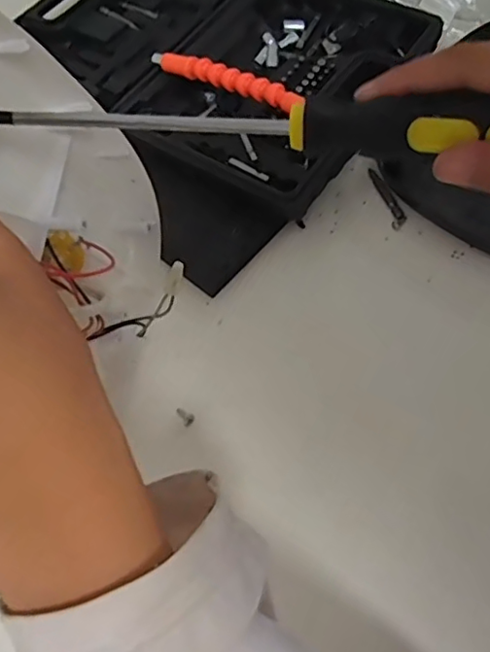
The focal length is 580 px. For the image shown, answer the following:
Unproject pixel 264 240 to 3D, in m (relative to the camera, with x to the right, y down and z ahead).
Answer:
(0.014, -0.058, 0.387)

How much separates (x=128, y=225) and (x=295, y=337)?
0.409ft

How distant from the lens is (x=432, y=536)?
302 millimetres

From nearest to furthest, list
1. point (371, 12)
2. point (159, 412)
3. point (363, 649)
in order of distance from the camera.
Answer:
point (363, 649), point (159, 412), point (371, 12)

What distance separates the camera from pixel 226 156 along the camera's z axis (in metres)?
0.395

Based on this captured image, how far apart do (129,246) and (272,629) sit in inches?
9.42

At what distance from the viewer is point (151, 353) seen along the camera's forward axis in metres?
0.372

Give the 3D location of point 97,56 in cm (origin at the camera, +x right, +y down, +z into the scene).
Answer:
(-12.3, -22.8, 48.5)

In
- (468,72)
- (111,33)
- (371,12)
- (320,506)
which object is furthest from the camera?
(111,33)

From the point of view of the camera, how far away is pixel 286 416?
1.112ft

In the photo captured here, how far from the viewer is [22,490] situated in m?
0.173

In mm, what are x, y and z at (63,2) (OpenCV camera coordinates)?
(-160, -287, 509)

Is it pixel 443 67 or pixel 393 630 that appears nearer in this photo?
pixel 443 67

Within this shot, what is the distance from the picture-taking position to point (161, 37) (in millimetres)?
485

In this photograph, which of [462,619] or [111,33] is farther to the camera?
[111,33]

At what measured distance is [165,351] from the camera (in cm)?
37.2

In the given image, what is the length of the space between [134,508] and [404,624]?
17.0 cm

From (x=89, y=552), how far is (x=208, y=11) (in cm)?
45.6

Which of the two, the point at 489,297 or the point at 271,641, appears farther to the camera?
the point at 489,297

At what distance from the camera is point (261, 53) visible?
0.445m

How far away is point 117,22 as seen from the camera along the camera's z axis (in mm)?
497

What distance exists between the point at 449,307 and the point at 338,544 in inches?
5.70

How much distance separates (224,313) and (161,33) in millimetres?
276
